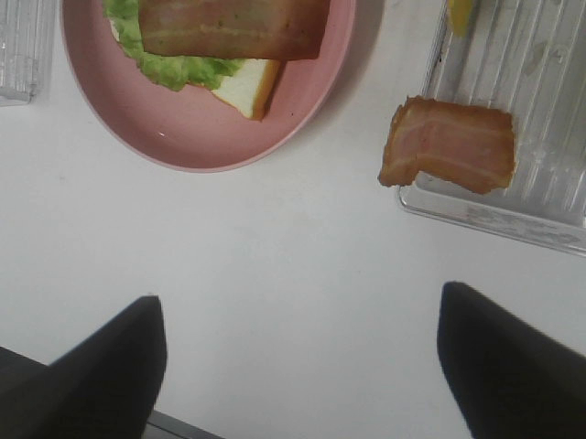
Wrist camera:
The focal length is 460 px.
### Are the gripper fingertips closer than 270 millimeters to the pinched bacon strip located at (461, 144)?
Yes.

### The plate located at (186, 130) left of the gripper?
Yes.

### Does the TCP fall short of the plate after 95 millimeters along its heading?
Yes.

